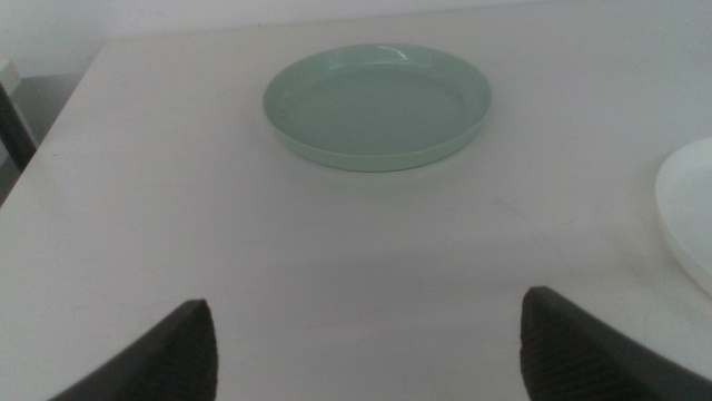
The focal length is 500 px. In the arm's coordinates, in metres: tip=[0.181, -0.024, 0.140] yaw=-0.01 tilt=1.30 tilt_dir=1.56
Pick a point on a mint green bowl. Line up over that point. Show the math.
Mint green bowl: pixel (376, 107)
Going straight down, the gripper lands: below the image
Gap right in the image ≈ 0.015 m
Gap up in the image ≈ 0.314 m
Image right, in the arm's axes = (cos(yaw), sin(yaw)) = (cos(-0.01), sin(-0.01)) = (1.000, -0.010)
Image up, in the arm's axes = (-sin(yaw), cos(yaw)) = (0.010, 1.000)
Move = gap right × image right + gap up × image up = 0.015 × (1.000, -0.010) + 0.314 × (0.010, 1.000) = (0.018, 0.314) m
New position = tip + move = (0.181, -0.024) + (0.018, 0.314) = (0.199, 0.290) m
Length of the move = √(0.018² + 0.314²) = 0.315 m
Lined up to begin with (within 0.02 m)? 0.315 ≥ 0.02, so no
